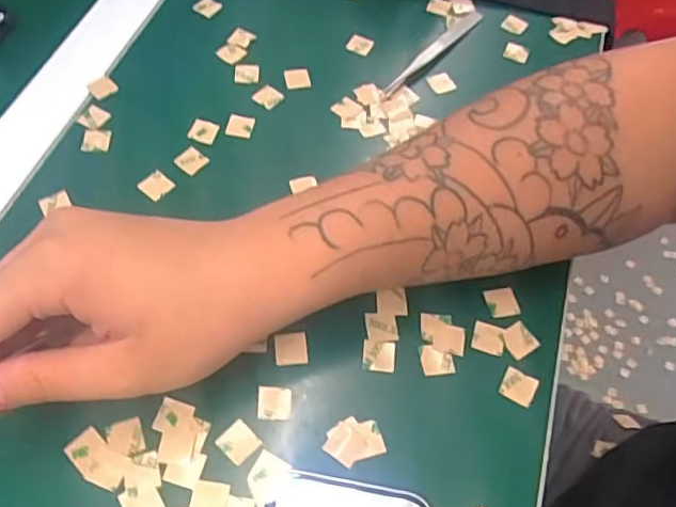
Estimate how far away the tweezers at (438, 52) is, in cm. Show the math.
Edge pixels: (386, 97), (477, 11)
Real size across the view: about 8.3 cm
Size in the image = sqrt((477 - 386)^2 + (97 - 11)^2) = 125 px
Focal length: about 590 px
Distance from the camera = focal length * real size / size in the image = 590 * 8.3 / 125 = 39.2 cm
